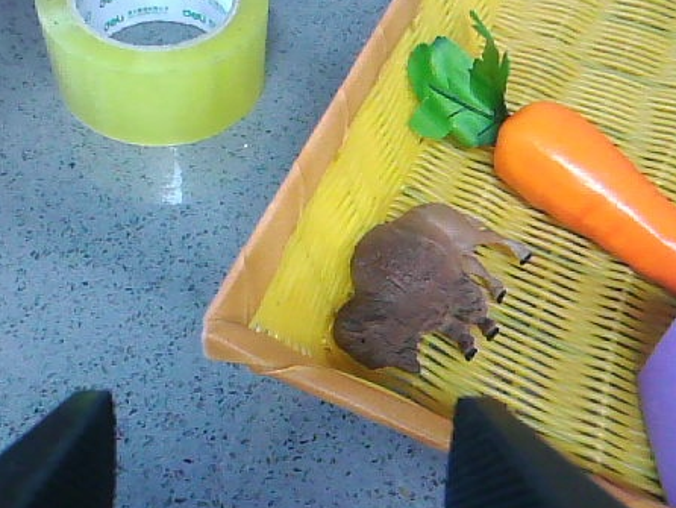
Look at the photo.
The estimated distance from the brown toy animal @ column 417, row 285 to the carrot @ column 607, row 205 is 98 mm.
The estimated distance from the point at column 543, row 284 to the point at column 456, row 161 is 74 mm.
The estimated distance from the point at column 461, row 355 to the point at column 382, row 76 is 117 mm.
